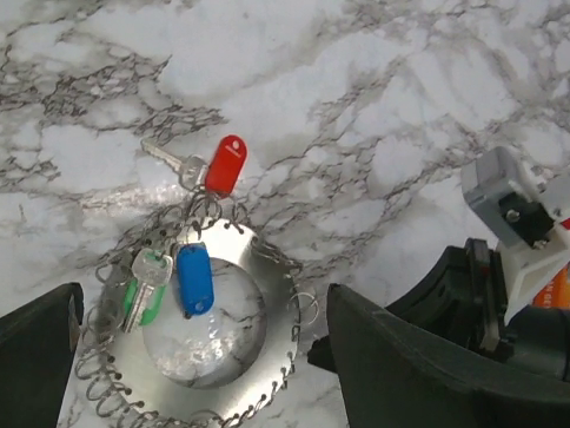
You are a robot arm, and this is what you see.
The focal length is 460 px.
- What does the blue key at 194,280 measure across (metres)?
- About 0.023 m.
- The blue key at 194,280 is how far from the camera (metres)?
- About 0.302 m.
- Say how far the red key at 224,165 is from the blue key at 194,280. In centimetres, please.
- About 8.2 cm.
